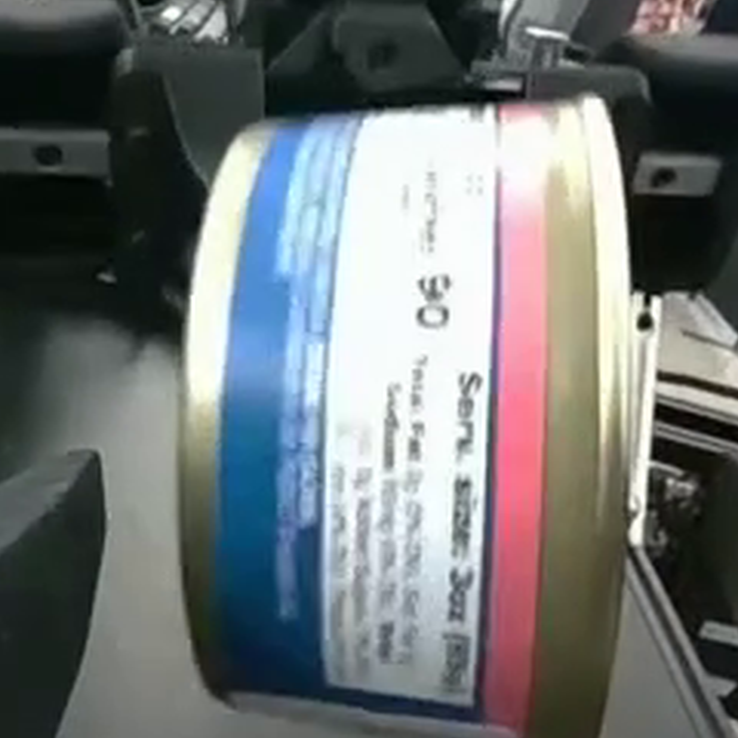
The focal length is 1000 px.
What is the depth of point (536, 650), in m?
0.10
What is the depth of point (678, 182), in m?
0.23
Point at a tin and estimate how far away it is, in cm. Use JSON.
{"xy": [407, 425], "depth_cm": 10.0}
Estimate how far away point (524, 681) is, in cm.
10.3
